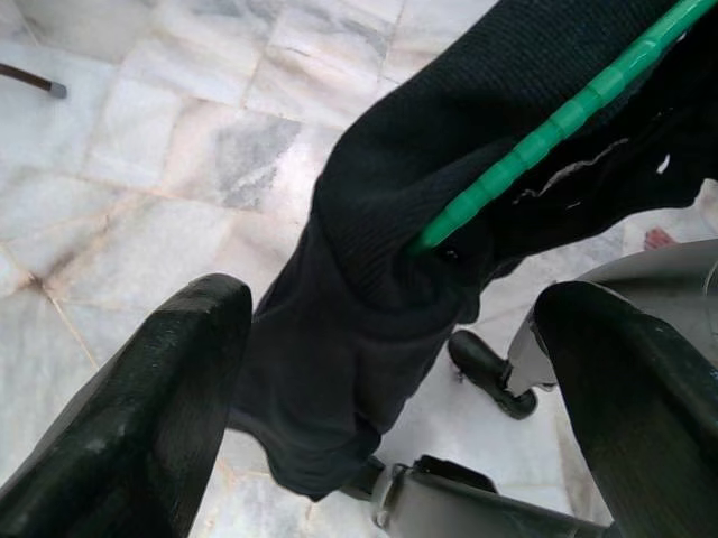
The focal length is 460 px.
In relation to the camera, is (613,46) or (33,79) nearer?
(613,46)

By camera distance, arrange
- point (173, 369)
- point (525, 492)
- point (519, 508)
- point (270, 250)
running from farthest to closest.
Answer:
point (270, 250)
point (525, 492)
point (519, 508)
point (173, 369)

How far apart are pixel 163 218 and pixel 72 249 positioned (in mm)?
149

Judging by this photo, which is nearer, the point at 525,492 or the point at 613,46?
the point at 613,46

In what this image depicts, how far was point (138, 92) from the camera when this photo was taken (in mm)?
881

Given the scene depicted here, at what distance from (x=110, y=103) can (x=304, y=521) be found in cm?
81.5

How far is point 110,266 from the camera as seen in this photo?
2.435ft

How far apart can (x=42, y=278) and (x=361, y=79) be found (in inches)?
28.60

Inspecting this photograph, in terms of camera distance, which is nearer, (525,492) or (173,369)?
(173,369)

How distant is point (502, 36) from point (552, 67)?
10mm

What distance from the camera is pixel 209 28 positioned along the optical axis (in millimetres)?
972

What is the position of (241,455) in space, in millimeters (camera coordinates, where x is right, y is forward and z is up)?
(-181, 667, -275)

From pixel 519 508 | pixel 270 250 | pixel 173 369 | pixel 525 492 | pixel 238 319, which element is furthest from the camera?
pixel 270 250

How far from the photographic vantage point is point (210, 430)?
0.077 m

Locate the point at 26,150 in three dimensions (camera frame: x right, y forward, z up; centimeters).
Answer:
(-59.7, 79.3, 21.0)

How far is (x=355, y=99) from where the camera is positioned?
97.5 cm

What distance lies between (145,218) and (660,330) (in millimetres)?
840

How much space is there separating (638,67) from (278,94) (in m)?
0.952

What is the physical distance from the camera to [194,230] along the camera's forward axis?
0.795 metres

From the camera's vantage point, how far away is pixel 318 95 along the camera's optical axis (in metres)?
0.960

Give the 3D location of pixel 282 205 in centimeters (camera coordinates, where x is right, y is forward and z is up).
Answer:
(-15.4, 84.7, 11.9)

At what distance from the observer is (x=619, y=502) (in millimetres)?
72

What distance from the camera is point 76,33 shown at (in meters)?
0.906
